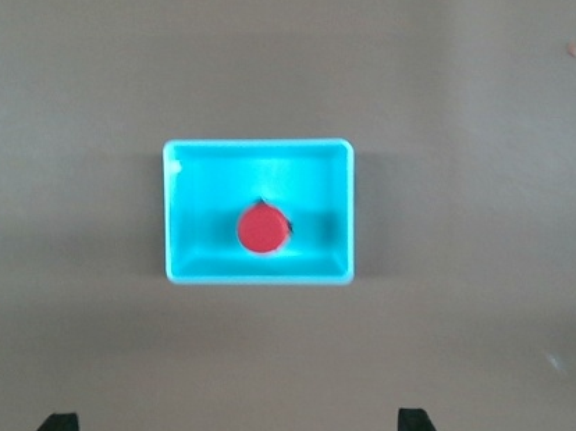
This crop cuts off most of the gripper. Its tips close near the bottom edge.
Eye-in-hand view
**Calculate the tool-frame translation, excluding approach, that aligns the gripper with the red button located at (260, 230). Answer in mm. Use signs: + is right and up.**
[-1, 34]

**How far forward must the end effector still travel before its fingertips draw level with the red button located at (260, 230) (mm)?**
241

